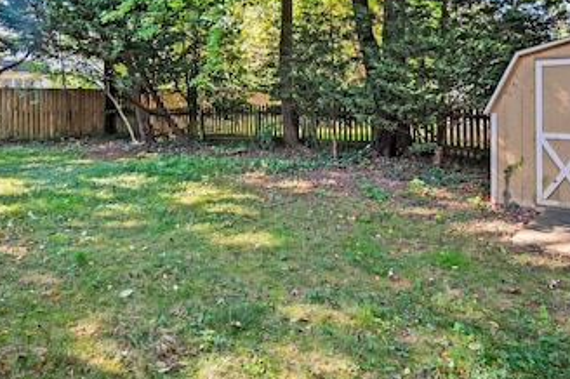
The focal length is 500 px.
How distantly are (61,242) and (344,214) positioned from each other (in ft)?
11.3

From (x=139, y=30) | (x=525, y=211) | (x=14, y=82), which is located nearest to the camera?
(x=525, y=211)

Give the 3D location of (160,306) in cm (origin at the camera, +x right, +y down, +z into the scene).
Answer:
(-94, 87, 379)

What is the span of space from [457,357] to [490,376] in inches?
10.0

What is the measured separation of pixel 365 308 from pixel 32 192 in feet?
19.1

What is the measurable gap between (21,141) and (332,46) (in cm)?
991

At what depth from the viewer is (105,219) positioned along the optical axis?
20.1 feet

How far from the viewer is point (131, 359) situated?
10.2ft

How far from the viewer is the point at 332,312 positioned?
12.5ft

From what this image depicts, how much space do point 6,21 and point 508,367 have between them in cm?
1526

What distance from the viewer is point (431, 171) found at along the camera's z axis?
9.20 metres

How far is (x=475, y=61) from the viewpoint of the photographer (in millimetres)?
8645

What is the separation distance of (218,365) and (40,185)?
6.25 meters

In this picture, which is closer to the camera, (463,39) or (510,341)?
(510,341)

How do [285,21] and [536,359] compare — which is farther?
[285,21]

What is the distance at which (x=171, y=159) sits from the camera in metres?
10.8

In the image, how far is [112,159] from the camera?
1131cm

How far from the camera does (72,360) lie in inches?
121

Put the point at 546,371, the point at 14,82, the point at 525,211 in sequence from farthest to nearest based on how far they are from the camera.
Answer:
the point at 14,82 > the point at 525,211 > the point at 546,371

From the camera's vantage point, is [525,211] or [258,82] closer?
[525,211]

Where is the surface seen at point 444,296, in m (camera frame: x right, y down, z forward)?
(1.27, 0.84, 4.14)

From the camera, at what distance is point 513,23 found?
8581 millimetres

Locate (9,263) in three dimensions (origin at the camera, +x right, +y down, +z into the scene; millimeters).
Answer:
(-2557, 670, 4602)
